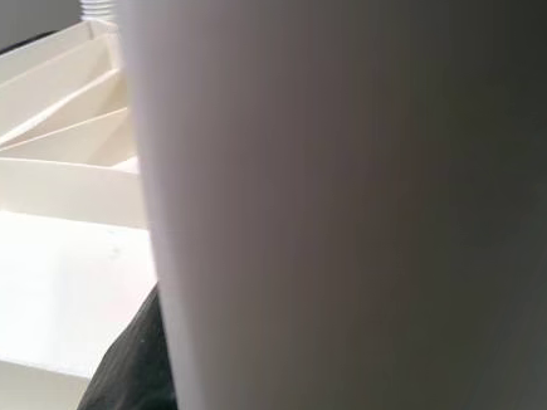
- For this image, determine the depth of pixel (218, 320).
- It's roughly 61 mm from the lens.
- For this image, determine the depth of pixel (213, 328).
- It's roughly 62 mm from the lens.
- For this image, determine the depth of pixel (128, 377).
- It's roughly 64 mm from the lens.
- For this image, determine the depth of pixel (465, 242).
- It's roughly 49 mm from the lens.
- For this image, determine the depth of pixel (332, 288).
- It's roughly 53 mm from the lens.
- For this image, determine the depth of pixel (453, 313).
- It's roughly 53 mm from the lens.
